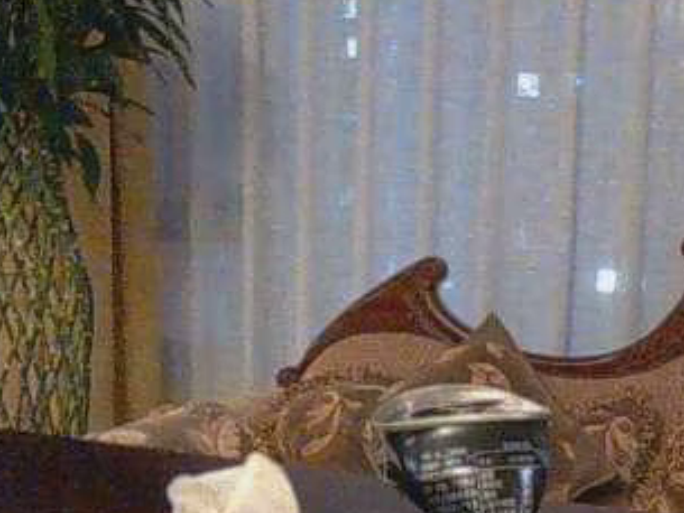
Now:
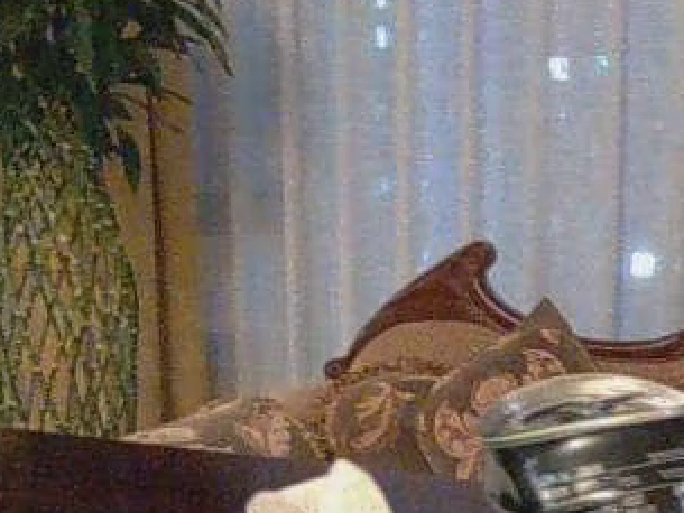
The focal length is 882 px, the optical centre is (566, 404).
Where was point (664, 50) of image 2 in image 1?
[619, 77]
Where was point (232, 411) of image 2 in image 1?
[183, 415]
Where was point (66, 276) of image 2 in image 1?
[21, 279]
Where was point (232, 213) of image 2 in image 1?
[191, 221]
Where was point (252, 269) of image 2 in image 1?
[209, 277]
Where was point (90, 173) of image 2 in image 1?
[49, 178]
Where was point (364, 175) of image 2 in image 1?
[324, 188]
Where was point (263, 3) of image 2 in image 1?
[228, 16]
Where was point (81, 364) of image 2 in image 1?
[34, 366]
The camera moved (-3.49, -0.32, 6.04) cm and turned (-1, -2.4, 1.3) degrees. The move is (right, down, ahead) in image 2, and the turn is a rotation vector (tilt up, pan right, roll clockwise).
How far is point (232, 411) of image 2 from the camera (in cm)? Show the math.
Match in image 1: (183, 415)
Lens distortion: small
With the camera's turn undone = (183, 415) rotated by (1, 2.4, -1.3) degrees = (226, 408)
Shift in x = 226 - 232 = -6 px, too small to triangulate
Depth ≈ 158.4 cm
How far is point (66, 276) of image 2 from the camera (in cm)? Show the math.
Match in image 1: (21, 279)
Lens distortion: small
With the camera's turn undone = (21, 279) rotated by (1, 2.4, -1.3) degrees = (67, 278)
Shift in y = 278 - 276 = 2 px, too small to triangulate
Depth ≈ 200.6 cm
